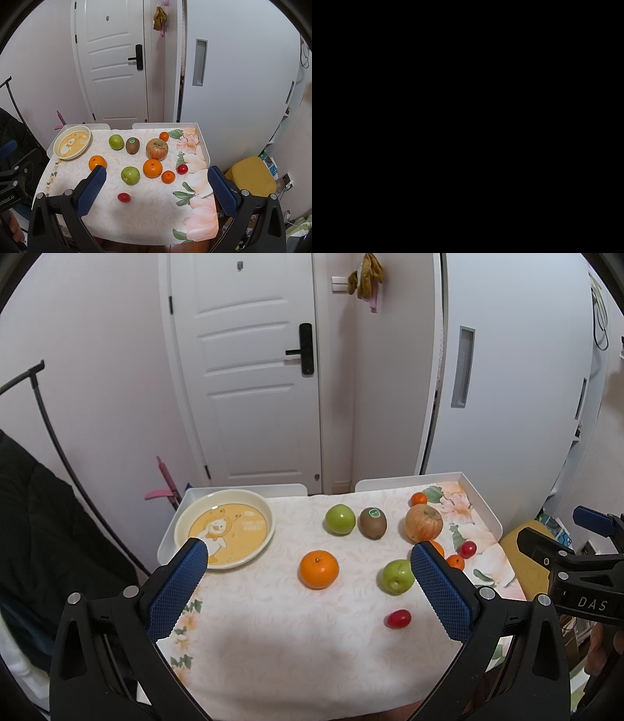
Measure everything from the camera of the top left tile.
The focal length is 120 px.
Question: Tell me how wide the kiwi at column 132, row 145 is. Tell me briefly.
Answer: I'd put it at 0.050 meters.

Question: Distance of the kiwi at column 132, row 145 from the lens? Tell me briefly.
Answer: About 0.398 meters from the camera.

Question: For the log: distance between the yellow stool at column 251, row 175 and the yellow plate at column 72, row 143? Tell me briefly.
Answer: That's roughly 1.095 meters.

Question: Tell me how far into the scene the red apple at column 157, row 149 sits, measured from the camera. Tell me briefly.
Answer: Roughly 0.350 meters from the viewpoint.

Question: The yellow stool at column 251, row 175 vs the yellow plate at column 72, row 143, which is nearer the lens? Tell me briefly.
Answer: The yellow plate, I think.

